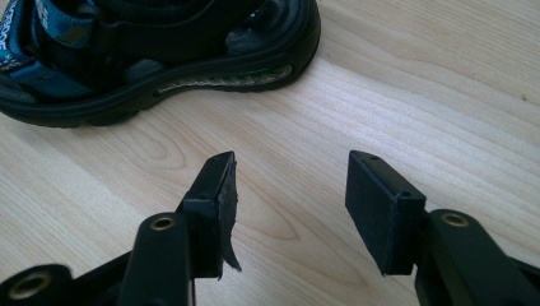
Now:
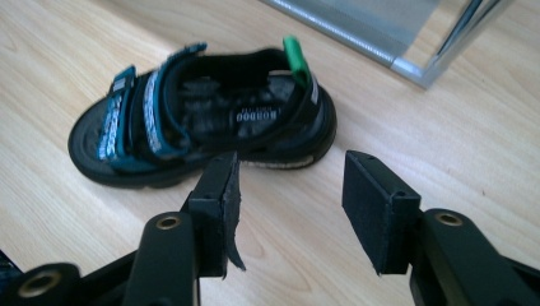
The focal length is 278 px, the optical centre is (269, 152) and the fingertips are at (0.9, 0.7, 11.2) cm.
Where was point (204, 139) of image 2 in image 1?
[126, 22]
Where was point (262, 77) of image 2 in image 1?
out of view
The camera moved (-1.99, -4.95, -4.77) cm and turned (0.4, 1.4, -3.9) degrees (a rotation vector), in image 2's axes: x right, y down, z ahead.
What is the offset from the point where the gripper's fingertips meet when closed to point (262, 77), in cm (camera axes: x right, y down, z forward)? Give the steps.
In image 1: out of view, so can't triangulate
Depth by eye ≈ 19.5 cm
Right of the camera = (x - centre x) × depth / focal length = (262 - 269) × 19.5 / 278 = -0.5 cm
Down from the camera = (y - centre y) × depth / focal length = (77 - 152) × 19.5 / 278 = -5.3 cm
Offset = (right, down, depth) - fingertips = (-0.5, -5.3, 19.5) - (0.9, 0.7, 11.2) = (-1.4, -6.0, 8.3) cm
Would the fingertips close on that exact spot? no
